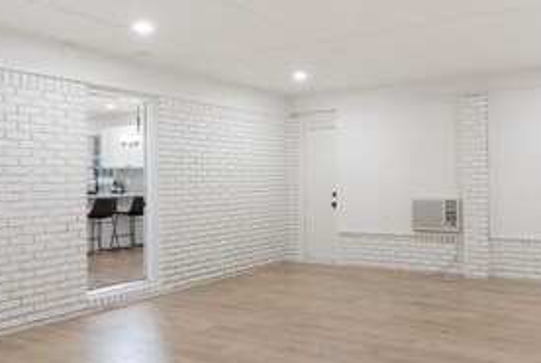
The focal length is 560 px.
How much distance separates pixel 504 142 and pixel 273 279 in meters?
3.43

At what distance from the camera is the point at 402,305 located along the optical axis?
5.55 m

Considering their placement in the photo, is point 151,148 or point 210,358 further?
point 151,148

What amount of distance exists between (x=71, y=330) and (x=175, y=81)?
3174 millimetres

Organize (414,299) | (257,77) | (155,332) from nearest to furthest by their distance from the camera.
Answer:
1. (155,332)
2. (414,299)
3. (257,77)

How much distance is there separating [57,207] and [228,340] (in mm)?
2182

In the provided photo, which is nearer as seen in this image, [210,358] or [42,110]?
[210,358]

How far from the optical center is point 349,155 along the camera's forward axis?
8.21 meters

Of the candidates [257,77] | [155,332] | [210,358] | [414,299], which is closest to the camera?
[210,358]

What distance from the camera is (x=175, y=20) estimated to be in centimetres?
490

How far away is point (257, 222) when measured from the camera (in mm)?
8274

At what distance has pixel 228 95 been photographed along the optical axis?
7.77 m

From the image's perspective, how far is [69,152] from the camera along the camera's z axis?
568 centimetres

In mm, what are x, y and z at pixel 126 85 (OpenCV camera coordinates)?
(-1481, -991, 6359)

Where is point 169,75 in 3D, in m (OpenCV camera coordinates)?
(-1.12, -1.20, 6.90)

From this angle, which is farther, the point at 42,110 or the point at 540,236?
the point at 540,236

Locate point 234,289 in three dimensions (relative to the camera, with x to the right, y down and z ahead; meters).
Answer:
(-0.40, 1.31, 6.72)

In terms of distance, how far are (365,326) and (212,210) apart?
3.23 meters

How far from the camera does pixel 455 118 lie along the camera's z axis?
23.8ft

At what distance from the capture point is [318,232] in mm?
8710

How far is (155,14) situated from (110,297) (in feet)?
9.87

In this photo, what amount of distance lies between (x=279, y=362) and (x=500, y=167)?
169 inches

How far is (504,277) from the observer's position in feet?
22.0
